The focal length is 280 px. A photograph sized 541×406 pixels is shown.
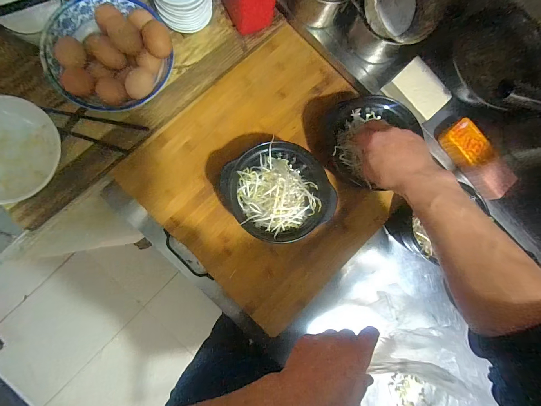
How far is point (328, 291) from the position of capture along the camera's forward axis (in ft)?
1.856

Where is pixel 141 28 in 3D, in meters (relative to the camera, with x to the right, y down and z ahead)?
(-0.203, -0.275, 0.438)

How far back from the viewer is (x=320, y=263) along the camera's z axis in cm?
56.1

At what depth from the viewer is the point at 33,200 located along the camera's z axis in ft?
1.582

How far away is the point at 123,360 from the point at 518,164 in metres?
1.565

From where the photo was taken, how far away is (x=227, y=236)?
53.3 centimetres

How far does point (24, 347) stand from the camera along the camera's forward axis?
1225 millimetres

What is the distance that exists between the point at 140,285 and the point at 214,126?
0.976 meters

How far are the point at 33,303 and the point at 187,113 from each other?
4.350 ft

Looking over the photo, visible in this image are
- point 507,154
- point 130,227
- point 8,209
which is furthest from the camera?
point 130,227

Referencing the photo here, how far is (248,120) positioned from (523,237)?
1.981 ft

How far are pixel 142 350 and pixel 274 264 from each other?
1.073 m

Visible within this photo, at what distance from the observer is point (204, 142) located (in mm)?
541

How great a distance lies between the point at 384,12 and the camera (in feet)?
1.716

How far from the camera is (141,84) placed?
1.528 feet

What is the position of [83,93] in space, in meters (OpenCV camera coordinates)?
(-0.300, -0.175, 0.448)

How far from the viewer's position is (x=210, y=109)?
0.546 meters

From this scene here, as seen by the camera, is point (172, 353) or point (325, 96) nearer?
point (325, 96)

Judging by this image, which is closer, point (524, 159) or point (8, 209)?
point (8, 209)

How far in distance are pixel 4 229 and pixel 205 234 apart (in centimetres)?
33.9

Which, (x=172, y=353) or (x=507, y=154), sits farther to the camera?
(x=172, y=353)

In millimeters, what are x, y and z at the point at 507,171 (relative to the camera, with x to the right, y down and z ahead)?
(452, -59, 533)

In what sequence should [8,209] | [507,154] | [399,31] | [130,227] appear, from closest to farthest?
[8,209]
[399,31]
[507,154]
[130,227]
